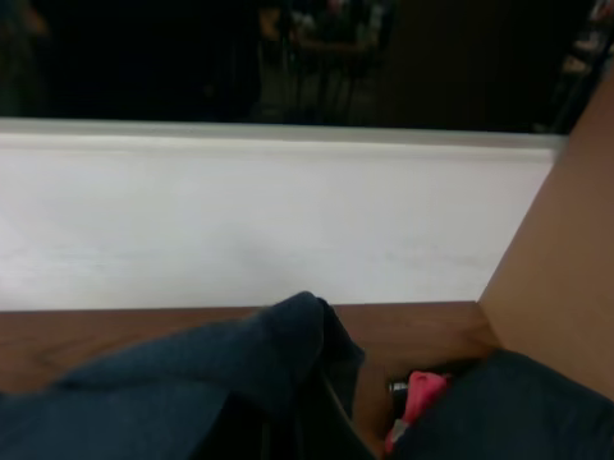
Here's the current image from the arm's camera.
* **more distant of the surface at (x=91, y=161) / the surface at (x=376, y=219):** The surface at (x=376, y=219).
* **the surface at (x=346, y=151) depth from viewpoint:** 0.662 m.
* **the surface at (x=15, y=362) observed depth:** 0.686 m.
